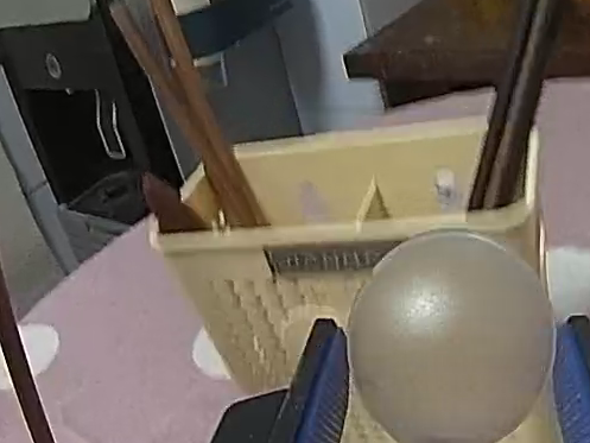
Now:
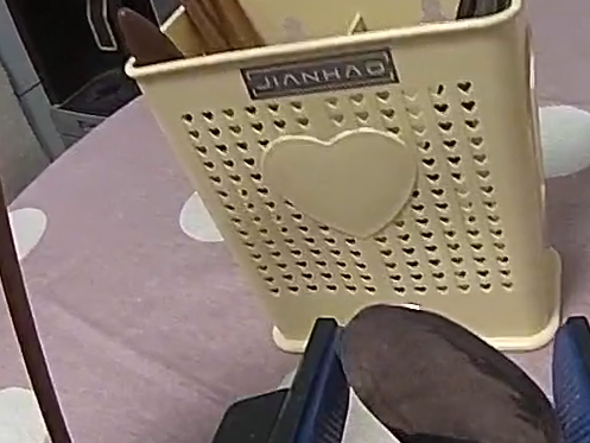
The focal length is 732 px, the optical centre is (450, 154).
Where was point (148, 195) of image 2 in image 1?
[160, 323]
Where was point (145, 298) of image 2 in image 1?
[160, 430]
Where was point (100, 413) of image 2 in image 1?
out of view
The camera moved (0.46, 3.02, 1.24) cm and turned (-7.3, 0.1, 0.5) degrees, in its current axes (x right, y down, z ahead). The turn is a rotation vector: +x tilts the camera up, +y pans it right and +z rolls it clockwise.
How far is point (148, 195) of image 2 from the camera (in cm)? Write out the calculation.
In image 1: (160, 323)
Lens distortion: too large to triangulate
Estimated depth ~ 46.3 cm
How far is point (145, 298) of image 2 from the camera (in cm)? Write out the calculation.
In image 1: (160, 430)
Lens distortion: too large to triangulate
Estimated depth ~ 37.6 cm
